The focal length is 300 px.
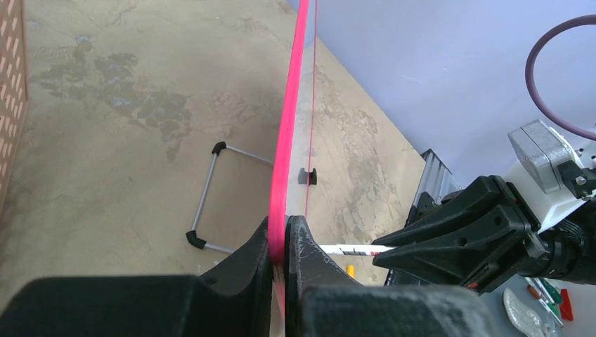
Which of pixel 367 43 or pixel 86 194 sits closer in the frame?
pixel 86 194

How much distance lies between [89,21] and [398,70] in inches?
26.40

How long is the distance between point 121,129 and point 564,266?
472mm

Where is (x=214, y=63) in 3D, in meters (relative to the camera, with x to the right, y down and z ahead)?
(-0.150, -0.183, 0.509)

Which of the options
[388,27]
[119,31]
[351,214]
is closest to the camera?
[119,31]

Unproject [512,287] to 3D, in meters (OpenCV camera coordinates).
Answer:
(0.521, 0.288, 0.742)

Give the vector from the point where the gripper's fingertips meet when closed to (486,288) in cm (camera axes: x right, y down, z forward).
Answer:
(17.2, 8.0, 11.9)

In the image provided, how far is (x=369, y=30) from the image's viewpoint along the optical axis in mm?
776

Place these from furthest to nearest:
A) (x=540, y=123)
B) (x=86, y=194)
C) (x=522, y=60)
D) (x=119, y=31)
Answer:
(x=522, y=60) → (x=119, y=31) → (x=86, y=194) → (x=540, y=123)

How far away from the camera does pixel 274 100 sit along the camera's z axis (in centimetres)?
56.3

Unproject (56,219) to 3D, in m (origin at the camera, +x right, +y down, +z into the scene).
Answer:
(-0.231, 0.045, 0.280)

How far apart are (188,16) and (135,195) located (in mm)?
357

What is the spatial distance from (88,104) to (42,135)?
0.063m

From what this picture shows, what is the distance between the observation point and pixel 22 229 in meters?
0.262

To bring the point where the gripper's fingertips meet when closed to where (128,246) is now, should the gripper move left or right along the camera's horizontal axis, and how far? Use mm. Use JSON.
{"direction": "left", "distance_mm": 169}

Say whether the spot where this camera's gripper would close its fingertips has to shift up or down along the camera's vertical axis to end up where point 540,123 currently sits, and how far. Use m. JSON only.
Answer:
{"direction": "up", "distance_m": 0.061}

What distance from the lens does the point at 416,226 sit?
0.286 m

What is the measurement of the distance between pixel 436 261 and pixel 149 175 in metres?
0.322

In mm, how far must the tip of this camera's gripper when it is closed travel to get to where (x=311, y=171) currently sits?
375

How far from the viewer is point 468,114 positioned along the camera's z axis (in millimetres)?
767

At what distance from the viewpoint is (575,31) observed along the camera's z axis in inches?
23.37

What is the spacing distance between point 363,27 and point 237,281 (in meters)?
0.832

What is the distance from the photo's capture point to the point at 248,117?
499mm

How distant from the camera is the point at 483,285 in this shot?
0.270 m

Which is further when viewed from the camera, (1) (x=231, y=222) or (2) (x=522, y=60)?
(2) (x=522, y=60)

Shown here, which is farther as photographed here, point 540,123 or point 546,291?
point 546,291

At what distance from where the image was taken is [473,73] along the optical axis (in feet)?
2.347
